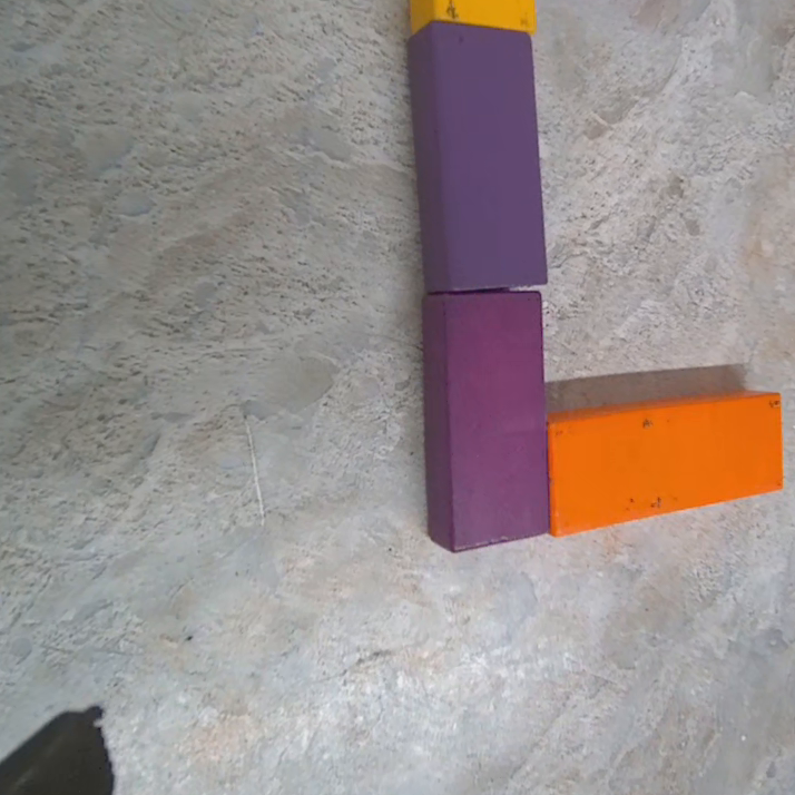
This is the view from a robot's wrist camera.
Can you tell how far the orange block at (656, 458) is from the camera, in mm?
206 millimeters.
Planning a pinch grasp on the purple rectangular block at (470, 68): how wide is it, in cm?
3.0 centimeters.
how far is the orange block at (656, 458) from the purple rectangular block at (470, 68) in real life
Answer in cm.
10.9 centimeters.
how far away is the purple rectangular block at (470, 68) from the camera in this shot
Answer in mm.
179 millimeters.
